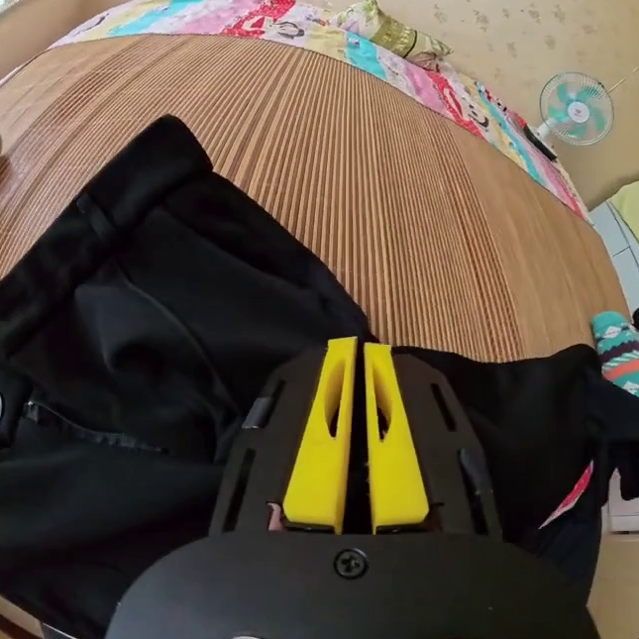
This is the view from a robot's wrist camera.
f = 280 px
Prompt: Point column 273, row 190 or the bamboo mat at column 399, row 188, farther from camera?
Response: the bamboo mat at column 399, row 188

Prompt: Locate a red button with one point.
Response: no red button in this image

